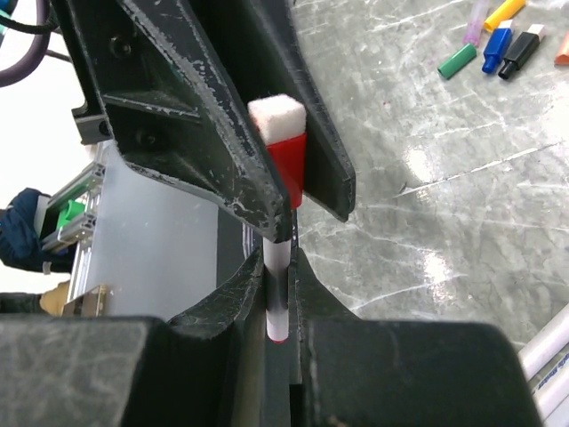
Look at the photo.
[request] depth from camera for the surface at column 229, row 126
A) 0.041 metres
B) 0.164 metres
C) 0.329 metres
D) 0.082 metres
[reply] D
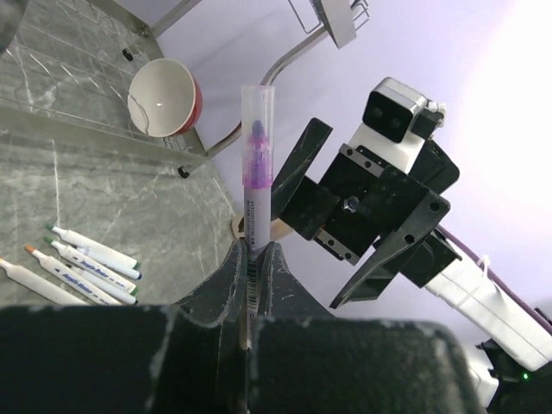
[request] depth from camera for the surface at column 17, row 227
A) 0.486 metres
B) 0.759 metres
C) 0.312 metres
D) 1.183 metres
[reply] C
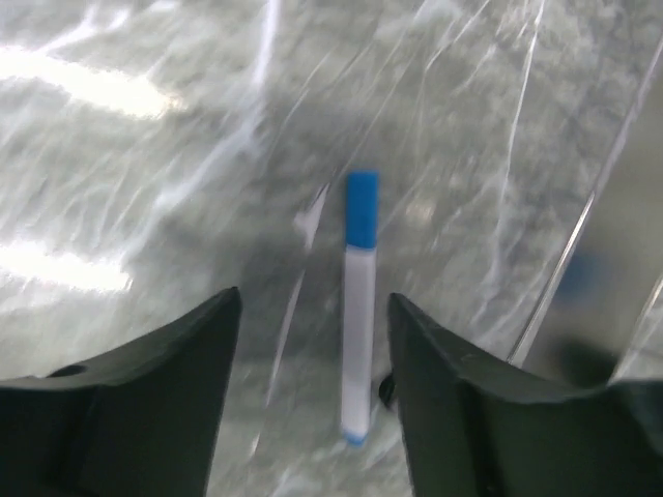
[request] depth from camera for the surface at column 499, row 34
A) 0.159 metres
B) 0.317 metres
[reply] A
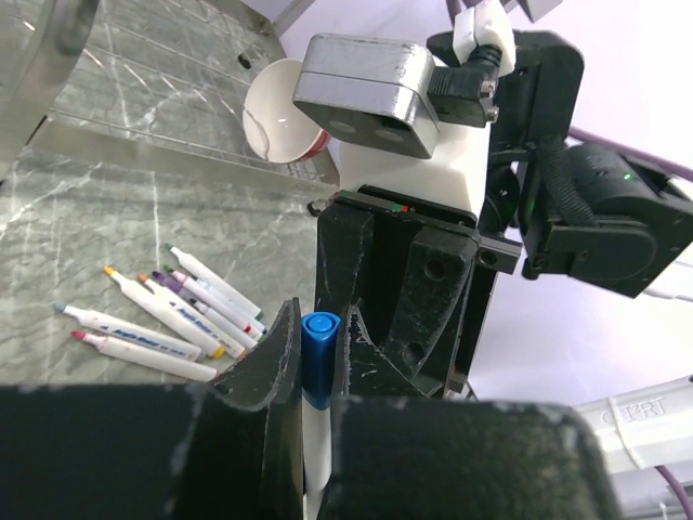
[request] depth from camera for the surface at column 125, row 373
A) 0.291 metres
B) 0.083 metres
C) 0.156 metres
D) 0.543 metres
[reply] A
